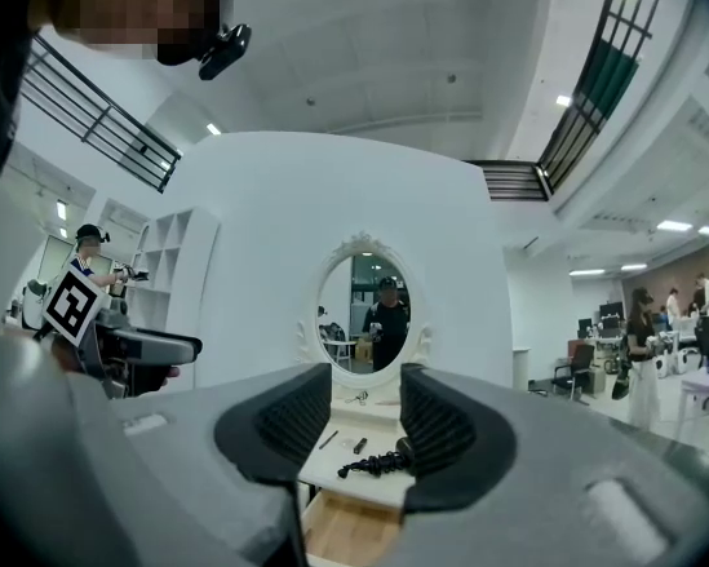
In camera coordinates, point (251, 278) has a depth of 1.155 metres.
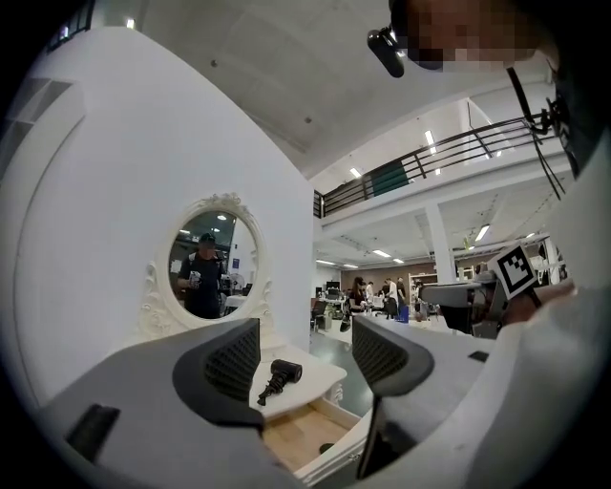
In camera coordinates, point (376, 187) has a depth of 2.959 metres.
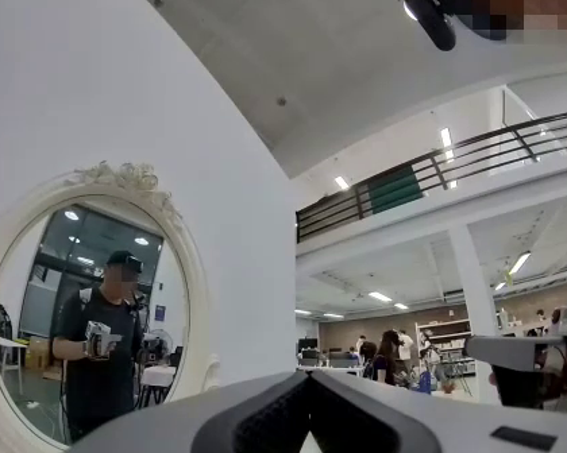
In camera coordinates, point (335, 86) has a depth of 3.931 metres.
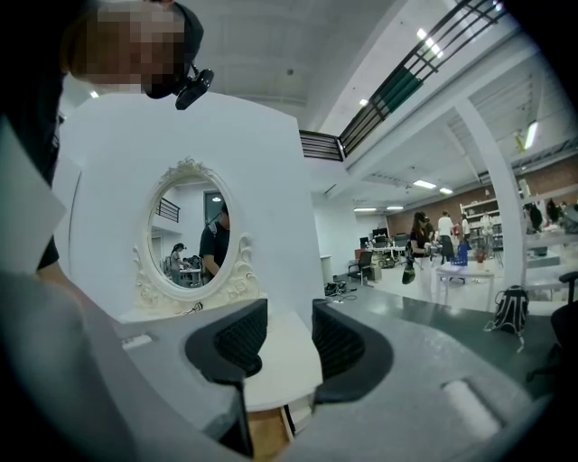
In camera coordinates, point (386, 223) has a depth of 5.285 metres.
